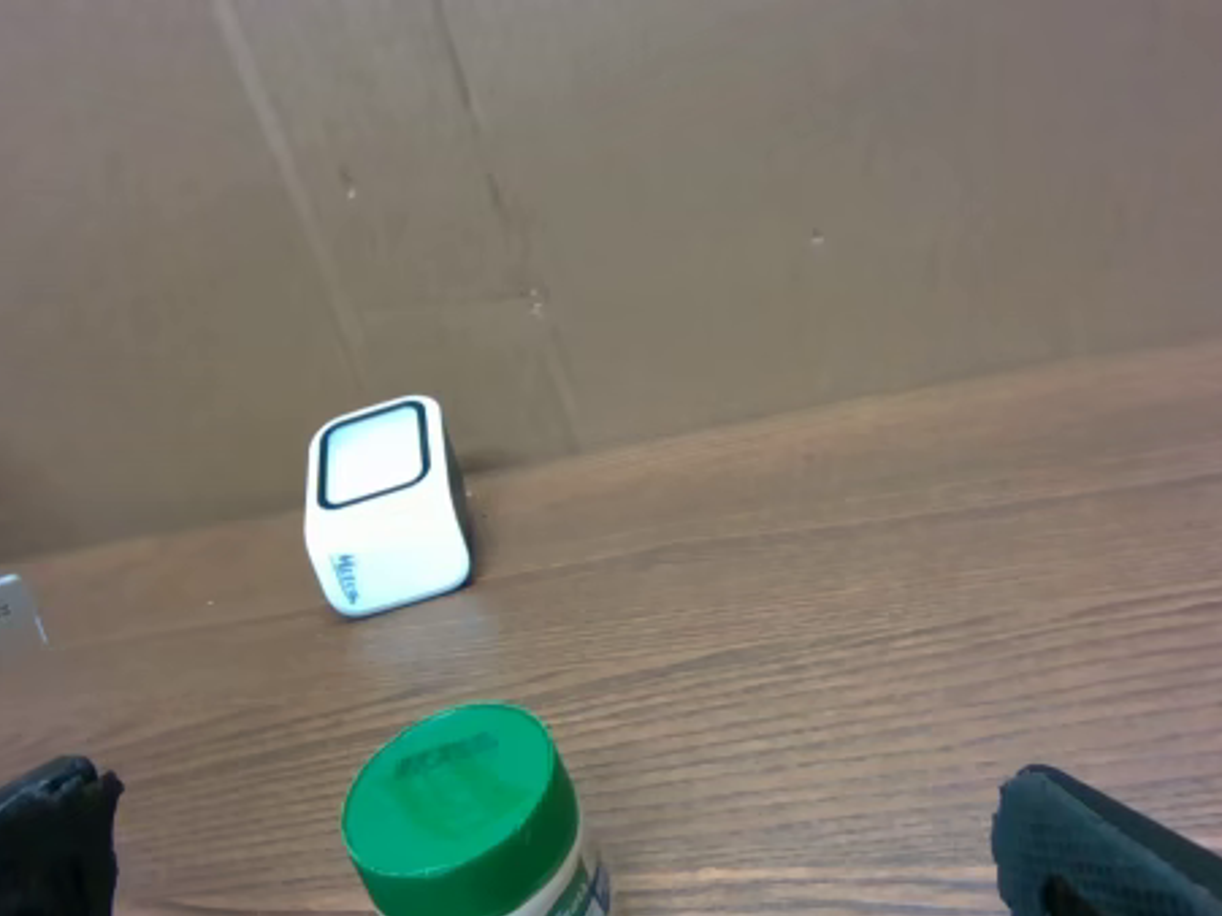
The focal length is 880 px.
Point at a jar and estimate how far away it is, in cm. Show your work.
Position in the image: (472, 855)
Edge pixels: (373, 906), (581, 821)
Span in the image = √((581 - 373)² + (906 - 821)²) = 225 px
Physical span ≈ 6.1 cm
Depth = focal length · physical span / span in the image = 880 · 6.1 / 225 = 23.9 cm
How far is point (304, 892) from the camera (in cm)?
34.6
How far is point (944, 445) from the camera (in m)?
0.519
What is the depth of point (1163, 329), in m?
0.555
